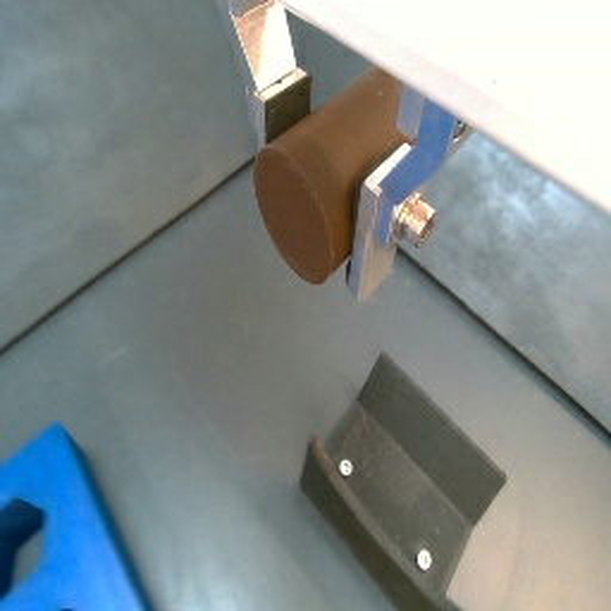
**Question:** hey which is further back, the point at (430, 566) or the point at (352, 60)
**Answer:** The point at (352, 60) is deeper.

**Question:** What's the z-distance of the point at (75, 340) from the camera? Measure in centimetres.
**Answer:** Around 34.5 cm.

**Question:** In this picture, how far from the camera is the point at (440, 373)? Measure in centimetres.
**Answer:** Approximately 36.3 cm.

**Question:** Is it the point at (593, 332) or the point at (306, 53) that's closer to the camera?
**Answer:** Pretty sure it's the point at (593, 332).

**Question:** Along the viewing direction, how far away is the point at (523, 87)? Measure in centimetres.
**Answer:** The camera is 6.2 cm from the point at (523, 87).

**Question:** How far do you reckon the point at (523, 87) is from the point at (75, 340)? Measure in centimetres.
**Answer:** About 37.8 cm.

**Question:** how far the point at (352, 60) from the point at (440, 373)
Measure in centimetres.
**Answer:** That's roughly 29.3 cm.

